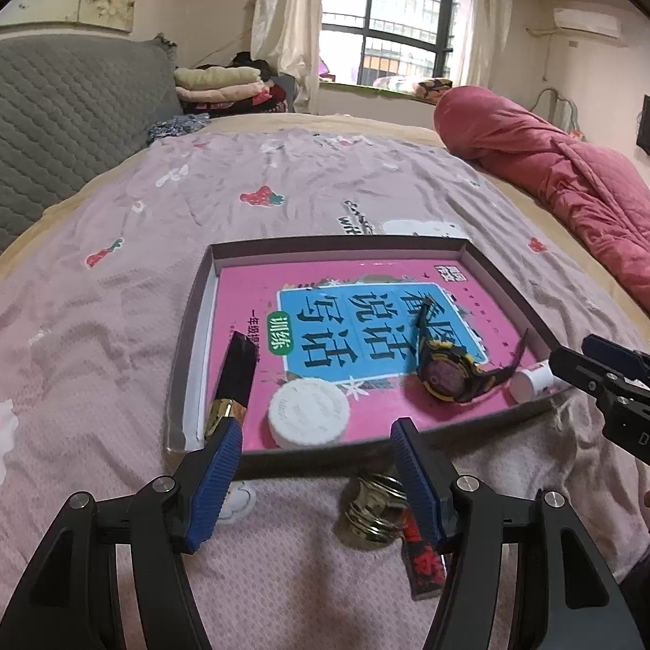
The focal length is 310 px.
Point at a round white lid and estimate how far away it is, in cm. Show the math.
Pixel: (308, 411)
Endpoints: (268, 417), (349, 407)
Size in pixels = sqrt((349 - 268)^2 + (417 - 407)^2) = 82 px
Physical size: about 4.9 cm
Depth = focal length * physical size / size in pixels = 310 * 4.9 / 82 = 18.5 cm
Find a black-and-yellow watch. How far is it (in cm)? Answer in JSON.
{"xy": [447, 371], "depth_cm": 19.2}
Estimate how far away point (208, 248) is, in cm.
29.0
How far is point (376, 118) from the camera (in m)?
2.272
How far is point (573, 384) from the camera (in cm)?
13.6
